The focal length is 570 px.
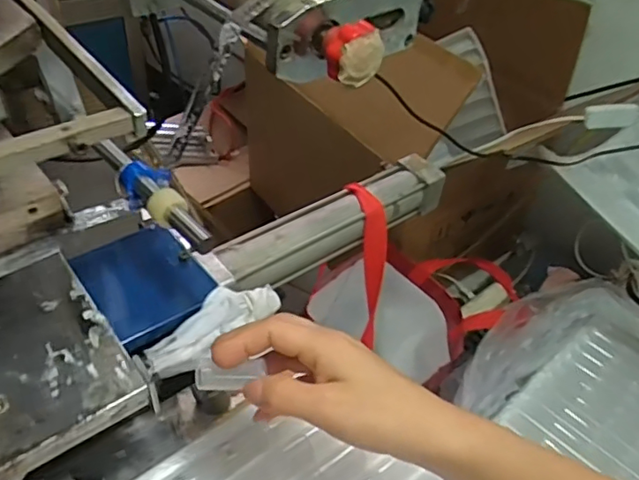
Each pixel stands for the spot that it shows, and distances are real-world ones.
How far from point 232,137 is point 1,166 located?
1.149 meters

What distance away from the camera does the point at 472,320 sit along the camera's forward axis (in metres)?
0.797

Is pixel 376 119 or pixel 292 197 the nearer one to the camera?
pixel 376 119

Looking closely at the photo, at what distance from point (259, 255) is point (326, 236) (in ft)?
0.227

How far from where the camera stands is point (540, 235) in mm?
1123

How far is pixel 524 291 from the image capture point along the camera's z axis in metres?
1.113

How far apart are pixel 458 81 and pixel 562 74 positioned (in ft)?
0.807

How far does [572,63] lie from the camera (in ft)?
2.928

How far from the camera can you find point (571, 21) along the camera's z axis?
33.54 inches

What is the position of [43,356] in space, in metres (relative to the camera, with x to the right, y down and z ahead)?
(-0.173, 0.074, 0.359)

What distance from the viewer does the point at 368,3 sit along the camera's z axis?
0.419 meters

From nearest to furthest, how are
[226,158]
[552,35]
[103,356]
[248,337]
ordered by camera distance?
[248,337] < [103,356] < [552,35] < [226,158]

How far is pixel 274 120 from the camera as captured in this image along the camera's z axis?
1129 mm

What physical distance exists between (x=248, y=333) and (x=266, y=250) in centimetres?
19.7

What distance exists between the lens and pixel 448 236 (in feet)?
2.973

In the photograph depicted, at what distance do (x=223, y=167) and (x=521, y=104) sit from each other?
2.156ft

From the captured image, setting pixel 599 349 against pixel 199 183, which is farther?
pixel 199 183

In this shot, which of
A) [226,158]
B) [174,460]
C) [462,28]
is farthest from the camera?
[226,158]

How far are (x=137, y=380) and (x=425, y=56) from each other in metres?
0.628

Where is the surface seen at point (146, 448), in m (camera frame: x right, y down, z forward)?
(-0.133, 0.159, 0.436)

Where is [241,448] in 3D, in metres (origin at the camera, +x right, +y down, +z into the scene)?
(-0.057, 0.152, 0.416)

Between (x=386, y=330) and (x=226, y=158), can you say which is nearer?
(x=386, y=330)

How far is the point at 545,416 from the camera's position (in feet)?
2.224
